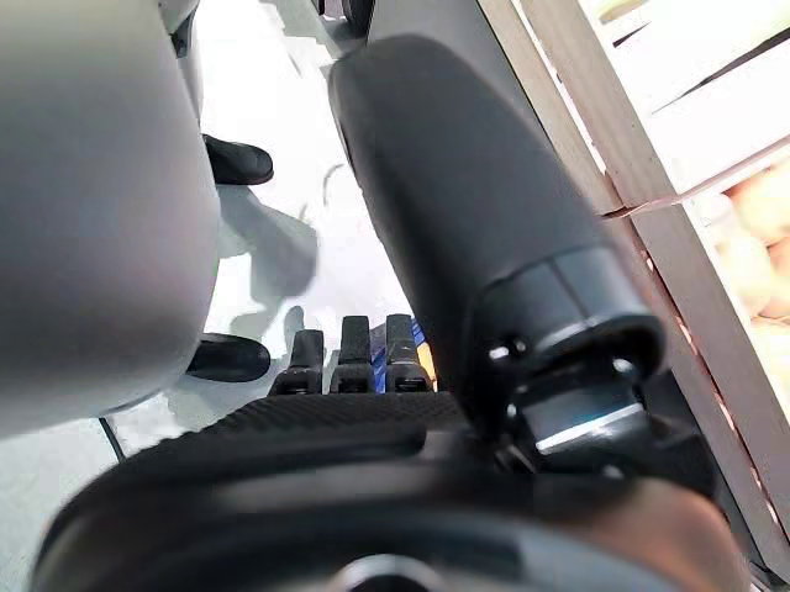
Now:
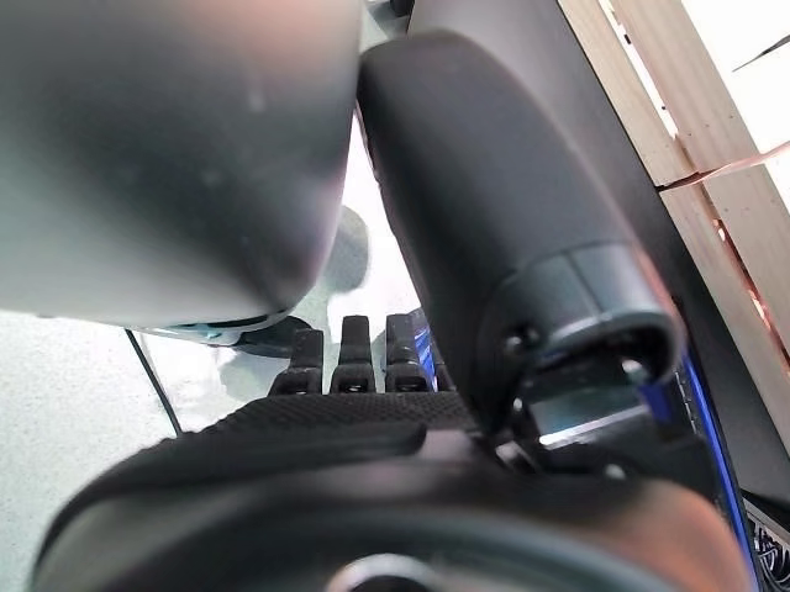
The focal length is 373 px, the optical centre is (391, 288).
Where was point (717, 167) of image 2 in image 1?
[641, 203]
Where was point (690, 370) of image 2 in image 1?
hidden
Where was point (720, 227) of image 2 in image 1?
[648, 258]
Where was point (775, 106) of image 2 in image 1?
[704, 139]
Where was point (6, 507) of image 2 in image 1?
out of view
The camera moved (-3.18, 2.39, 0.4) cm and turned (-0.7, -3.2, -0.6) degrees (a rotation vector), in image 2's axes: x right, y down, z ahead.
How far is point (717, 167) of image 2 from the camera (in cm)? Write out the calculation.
Same point in image 1: (641, 203)
Lens distortion: small
Without the rotation = (641, 203) rotated by (0.7, 3.2, 0.6) degrees = (674, 197)
Disparity in x = 674 - 717 = -43 px
Pixels from centre = 674 - 391 = 283 px
Depth = (focal length * move right - pixels from centre * move ahead) / disparity = (373 * (-3.18) - 283 * 0.4) / (-43) = (-1186.14 - 113.2) / (-43) = -1299.34 / (-43) = 30.2 cm
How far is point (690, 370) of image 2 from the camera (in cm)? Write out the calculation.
Same point in image 1: hidden, so can't triangulate
Estimated depth ≈ 38.6 cm
